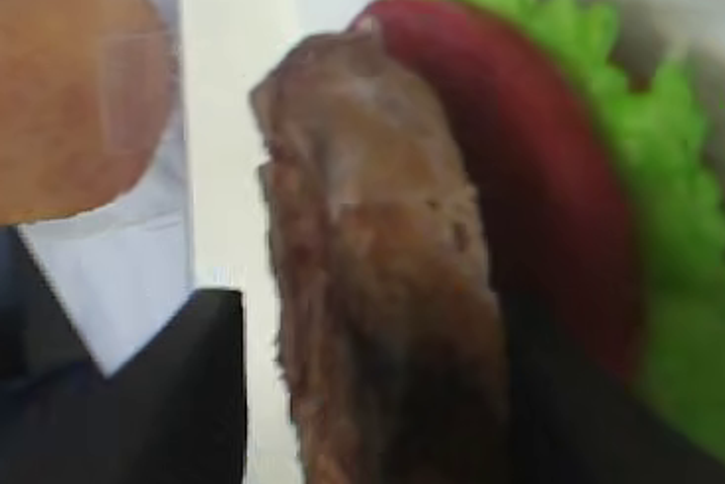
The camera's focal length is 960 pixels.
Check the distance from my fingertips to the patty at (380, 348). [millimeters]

18 millimeters

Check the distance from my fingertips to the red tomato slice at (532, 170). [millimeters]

30 millimeters

